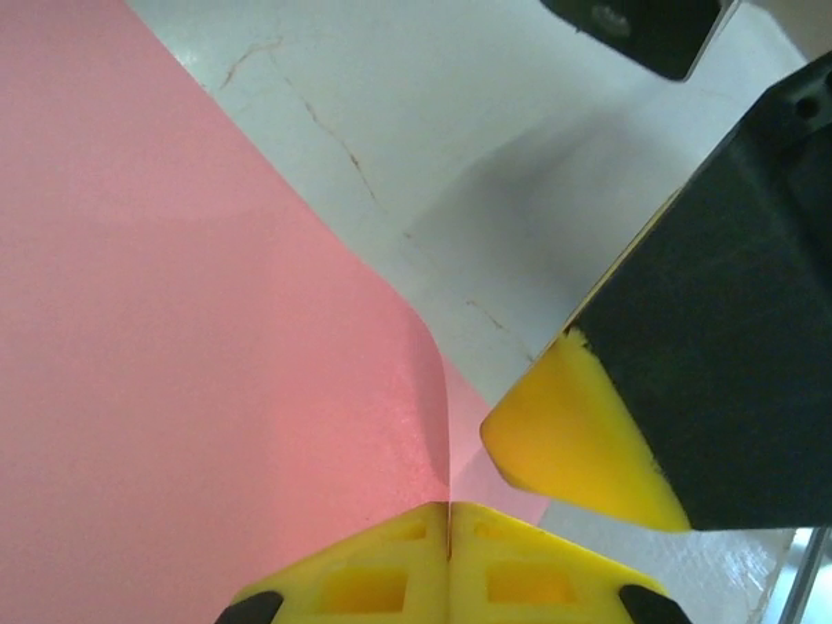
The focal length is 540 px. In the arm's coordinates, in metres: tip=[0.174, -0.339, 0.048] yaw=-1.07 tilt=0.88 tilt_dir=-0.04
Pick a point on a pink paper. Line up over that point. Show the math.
Pink paper: at (225, 396)
Going straight down, the gripper lands at: (371, 521)
Offset right in the picture: about -0.033 m
Offset up in the picture: about 0.026 m
Picture right, in the arm's axes = (cos(yaw), sin(yaw)) = (cos(-1.07), sin(-1.07)) = (0.480, -0.877)
Picture up, in the arm's axes = (-sin(yaw), cos(yaw)) = (0.877, 0.480)
Move = offset right * picture right + offset up * picture up = -0.033 * (0.480, -0.877) + 0.026 * (0.877, 0.480) = (0.007, 0.041) m
Target = tip + move = (0.174, -0.339) + (0.007, 0.041) = (0.181, -0.298) m
Distance to move = sqrt(0.007^2 + 0.041^2) = 0.042 m
Lined up before moving (within 0.02 m)? 0.042 >= 0.02, so no
